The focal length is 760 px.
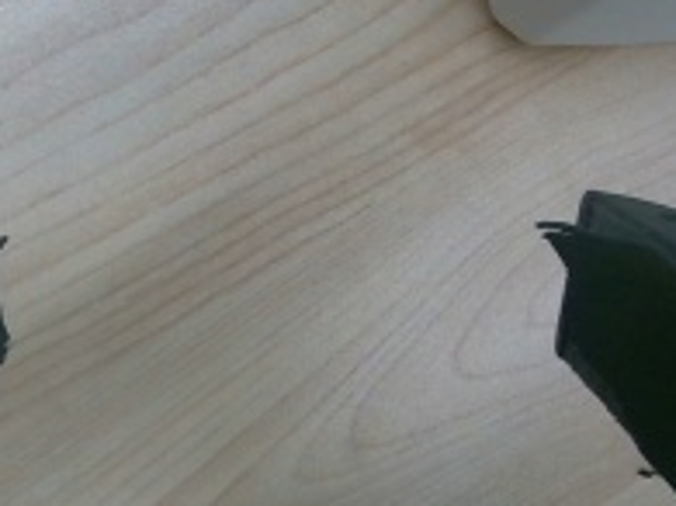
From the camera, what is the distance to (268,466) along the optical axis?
0.18 m

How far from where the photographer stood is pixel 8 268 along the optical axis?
16.6 cm

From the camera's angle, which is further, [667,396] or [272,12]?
[272,12]

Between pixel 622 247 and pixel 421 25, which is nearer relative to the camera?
pixel 622 247

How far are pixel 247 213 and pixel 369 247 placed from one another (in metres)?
0.03

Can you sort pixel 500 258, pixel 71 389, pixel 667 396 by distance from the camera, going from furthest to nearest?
pixel 500 258 > pixel 71 389 > pixel 667 396

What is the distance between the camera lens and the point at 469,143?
0.616 ft

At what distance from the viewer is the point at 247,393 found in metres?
0.18

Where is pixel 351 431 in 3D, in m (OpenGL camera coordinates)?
(0.003, -0.042, -0.180)

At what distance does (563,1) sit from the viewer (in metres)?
0.15

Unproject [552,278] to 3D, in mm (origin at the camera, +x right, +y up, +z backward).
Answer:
(51, -6, -191)

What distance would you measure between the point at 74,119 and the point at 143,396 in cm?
6.7

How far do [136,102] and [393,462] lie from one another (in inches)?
4.13

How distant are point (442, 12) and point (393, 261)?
6.2cm

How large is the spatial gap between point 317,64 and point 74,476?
11.3cm

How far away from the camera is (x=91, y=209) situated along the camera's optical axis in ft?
0.56

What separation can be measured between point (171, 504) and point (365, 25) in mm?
122

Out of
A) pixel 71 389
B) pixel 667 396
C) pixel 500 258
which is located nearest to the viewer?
pixel 667 396

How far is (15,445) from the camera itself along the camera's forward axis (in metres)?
0.17

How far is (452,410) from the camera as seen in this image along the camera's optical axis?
0.608ft

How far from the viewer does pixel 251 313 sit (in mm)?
176

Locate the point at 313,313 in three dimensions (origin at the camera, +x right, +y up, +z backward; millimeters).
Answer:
(-6, -14, -179)

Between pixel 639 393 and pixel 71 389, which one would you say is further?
pixel 71 389
